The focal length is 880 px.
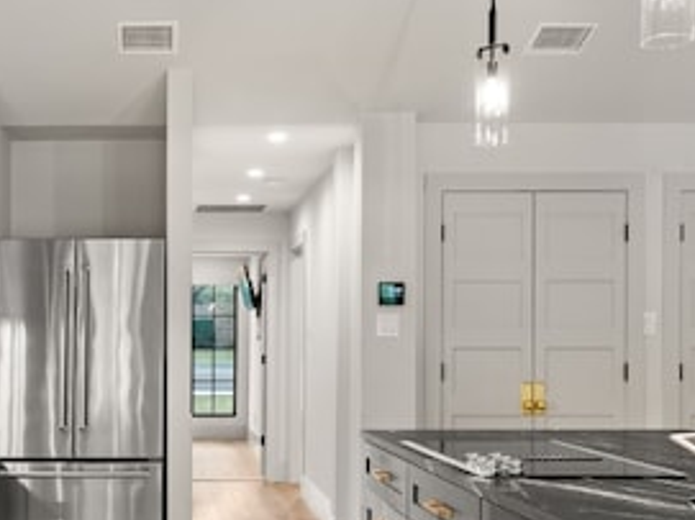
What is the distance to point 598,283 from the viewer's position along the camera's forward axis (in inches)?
218

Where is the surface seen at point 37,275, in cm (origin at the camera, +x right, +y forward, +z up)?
(-159, 435, -8)

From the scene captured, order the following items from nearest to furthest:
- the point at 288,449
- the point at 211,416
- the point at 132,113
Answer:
1. the point at 132,113
2. the point at 288,449
3. the point at 211,416

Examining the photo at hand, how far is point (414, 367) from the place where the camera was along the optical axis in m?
5.17

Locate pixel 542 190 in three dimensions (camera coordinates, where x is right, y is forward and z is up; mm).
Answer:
(1144, 5542, 398)

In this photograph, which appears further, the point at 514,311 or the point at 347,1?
the point at 514,311

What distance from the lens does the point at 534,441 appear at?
3371 mm

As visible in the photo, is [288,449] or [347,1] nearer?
[347,1]

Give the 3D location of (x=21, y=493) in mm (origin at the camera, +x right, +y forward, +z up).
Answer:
(-1662, 4229, -1190)

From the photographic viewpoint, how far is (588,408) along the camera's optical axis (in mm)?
5447

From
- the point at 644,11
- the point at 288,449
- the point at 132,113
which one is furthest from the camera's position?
the point at 288,449

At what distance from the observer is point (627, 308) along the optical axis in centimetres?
554

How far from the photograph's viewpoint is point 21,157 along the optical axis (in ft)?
17.6

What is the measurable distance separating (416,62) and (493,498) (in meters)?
3.13

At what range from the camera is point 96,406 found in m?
4.32

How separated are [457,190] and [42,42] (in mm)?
2532

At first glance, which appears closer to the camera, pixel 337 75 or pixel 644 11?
pixel 644 11

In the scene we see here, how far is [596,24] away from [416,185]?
50.1 inches

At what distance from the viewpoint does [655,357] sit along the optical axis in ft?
18.2

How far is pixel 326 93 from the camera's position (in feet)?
16.7

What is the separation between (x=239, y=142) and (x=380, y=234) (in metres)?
1.23

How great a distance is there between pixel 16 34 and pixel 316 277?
10.8 feet

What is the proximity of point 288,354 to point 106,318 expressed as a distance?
167 inches
